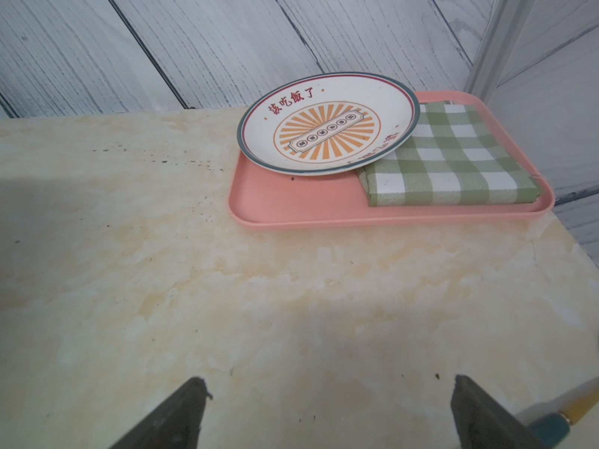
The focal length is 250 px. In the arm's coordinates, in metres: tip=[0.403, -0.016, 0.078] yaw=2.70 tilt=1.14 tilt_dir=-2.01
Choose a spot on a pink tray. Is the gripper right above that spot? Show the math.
Pink tray: at (364, 217)
Where the gripper would land: (331, 406)
Gap right in the image ~ 0.028 m
Gap up in the image ~ 0.128 m
Image right, in the arm's axes = (cos(yaw), sin(yaw)) = (cos(2.70), sin(2.70)) = (-0.904, 0.427)
Image up, in the arm's axes = (-sin(yaw), cos(yaw)) = (-0.427, -0.904)
Move = gap right * image right + gap up * image up = 0.028 * (-0.904, 0.427) + 0.128 * (-0.427, -0.904) = (-0.080, -0.104) m
Target = tip + move = (0.403, -0.016) + (-0.080, -0.104) = (0.323, -0.120) m
Distance to move = sqrt((-0.080)**2 + (-0.104)**2) = 0.131 m
Lined up (within 0.02 m)? 0.131 >= 0.02, so no
